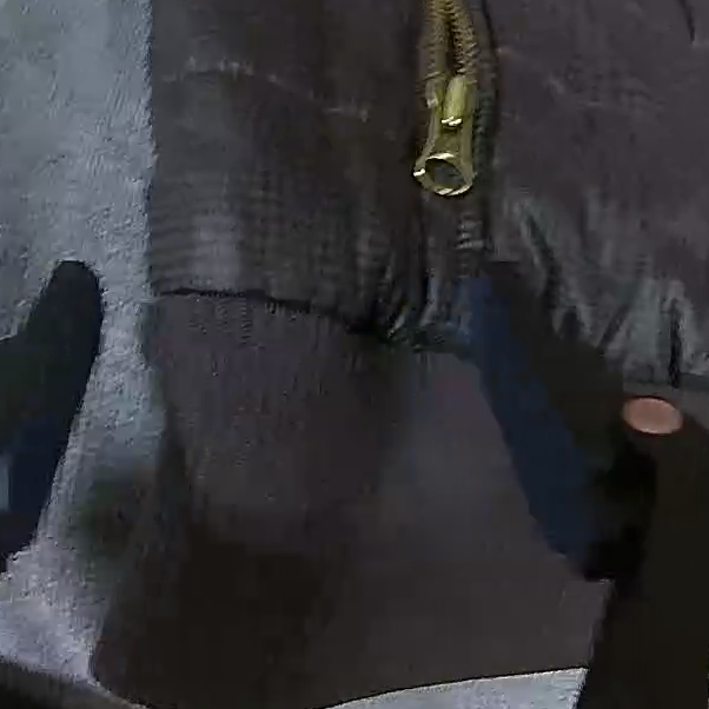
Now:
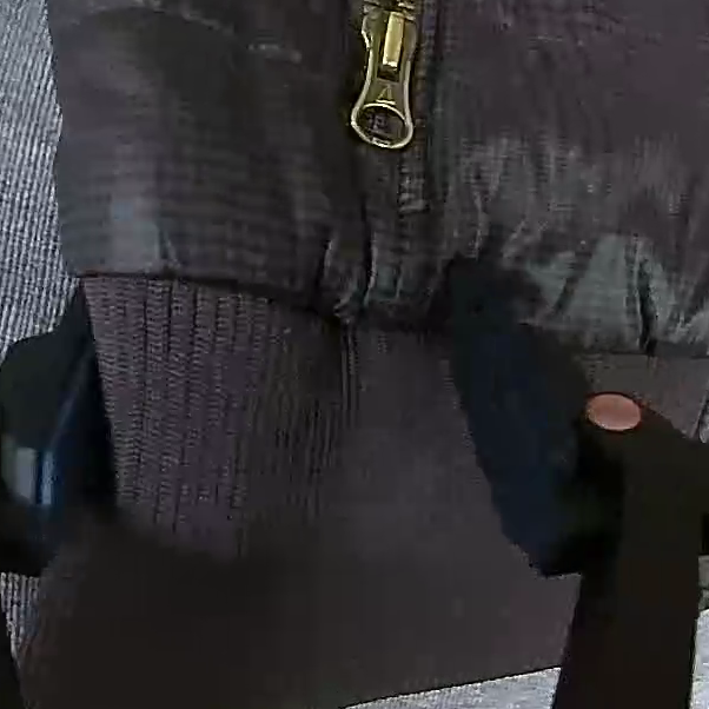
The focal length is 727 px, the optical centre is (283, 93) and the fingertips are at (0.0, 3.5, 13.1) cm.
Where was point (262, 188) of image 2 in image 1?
[331, 224]
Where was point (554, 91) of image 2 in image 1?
[598, 148]
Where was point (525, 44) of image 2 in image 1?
[574, 106]
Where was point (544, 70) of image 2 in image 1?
[590, 129]
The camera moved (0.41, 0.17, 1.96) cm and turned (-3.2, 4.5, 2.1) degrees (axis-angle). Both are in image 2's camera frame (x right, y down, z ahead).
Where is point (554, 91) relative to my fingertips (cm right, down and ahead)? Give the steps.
Match in image 1: (598, 148)
Lens distortion: too large to triangulate
Depth ≈ 14.0 cm
Right of the camera ≈ 5.5 cm
Down from the camera ≈ 0.0 cm
Offset = (right, down, depth) − fingertips = (5.5, 0.0, 14.0) − (0.0, 3.5, 13.1) = (5.5, -3.5, 0.9) cm
If I closed now, would that point be between the fingertips? no
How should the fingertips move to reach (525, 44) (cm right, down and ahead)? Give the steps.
Match in image 1: (574, 106)
Lens distortion: too large to triangulate
Depth ≈ 14.6 cm
Right of the camera ≈ 5.1 cm
Down from the camera ≈ -1.0 cm
Offset = (right, down, depth) − fingertips = (5.1, -1.0, 14.6) − (0.0, 3.5, 13.1) = (5.1, -4.5, 1.5) cm
If I closed now, would that point be between the fingertips? no
